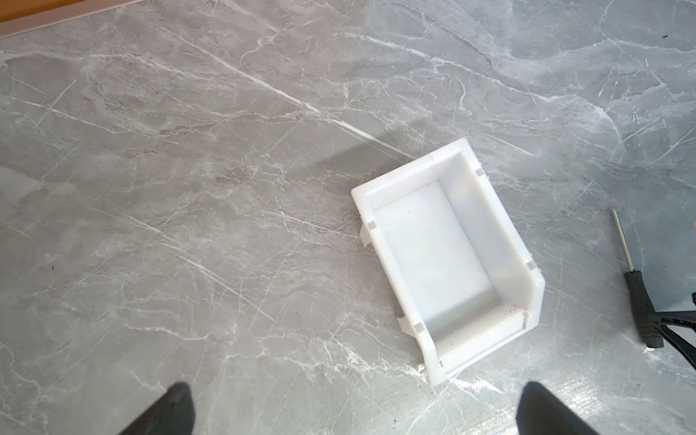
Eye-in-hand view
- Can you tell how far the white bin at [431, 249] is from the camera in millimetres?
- About 364mm
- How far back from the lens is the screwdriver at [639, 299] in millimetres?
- About 345mm
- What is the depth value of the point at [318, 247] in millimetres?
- About 367mm
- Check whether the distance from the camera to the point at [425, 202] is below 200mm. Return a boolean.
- False
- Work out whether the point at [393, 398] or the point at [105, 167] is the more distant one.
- The point at [105, 167]
